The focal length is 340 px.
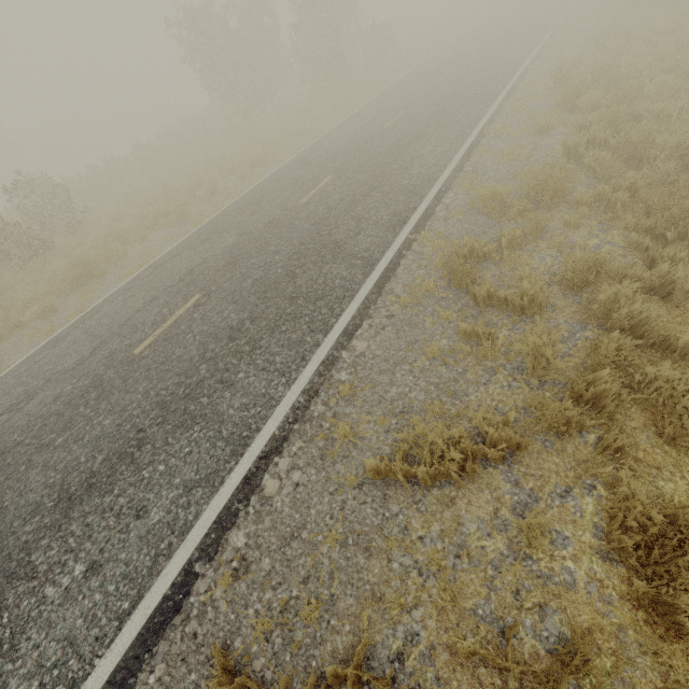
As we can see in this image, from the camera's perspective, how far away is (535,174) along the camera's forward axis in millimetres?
6301

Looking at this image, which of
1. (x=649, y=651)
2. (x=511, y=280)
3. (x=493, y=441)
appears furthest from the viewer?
(x=511, y=280)

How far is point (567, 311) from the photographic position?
4664 mm

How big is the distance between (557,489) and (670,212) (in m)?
4.99

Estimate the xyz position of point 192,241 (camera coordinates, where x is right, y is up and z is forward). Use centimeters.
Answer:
(-446, 301, 1008)

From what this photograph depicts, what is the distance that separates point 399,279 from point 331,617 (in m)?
4.91

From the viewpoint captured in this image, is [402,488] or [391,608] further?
[402,488]

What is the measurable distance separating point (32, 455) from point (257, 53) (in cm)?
2731

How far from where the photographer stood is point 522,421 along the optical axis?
3.76 metres

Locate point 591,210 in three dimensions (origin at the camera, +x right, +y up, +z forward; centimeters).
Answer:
(438, 238, 611)

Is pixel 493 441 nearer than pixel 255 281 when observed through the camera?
Yes

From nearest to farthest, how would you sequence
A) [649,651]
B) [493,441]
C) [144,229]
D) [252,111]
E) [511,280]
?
1. [649,651]
2. [493,441]
3. [511,280]
4. [144,229]
5. [252,111]

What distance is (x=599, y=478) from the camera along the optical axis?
3217mm

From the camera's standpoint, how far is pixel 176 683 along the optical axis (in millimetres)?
2975

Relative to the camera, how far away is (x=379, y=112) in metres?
14.8

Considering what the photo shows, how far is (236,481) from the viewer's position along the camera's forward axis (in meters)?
4.04

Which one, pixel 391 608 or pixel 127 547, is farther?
pixel 127 547

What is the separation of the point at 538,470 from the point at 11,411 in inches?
332

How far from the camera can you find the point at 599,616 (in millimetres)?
2592

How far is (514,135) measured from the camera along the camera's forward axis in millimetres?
9539

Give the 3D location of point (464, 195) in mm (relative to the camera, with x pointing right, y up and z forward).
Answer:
(2732, 3393, 7840)
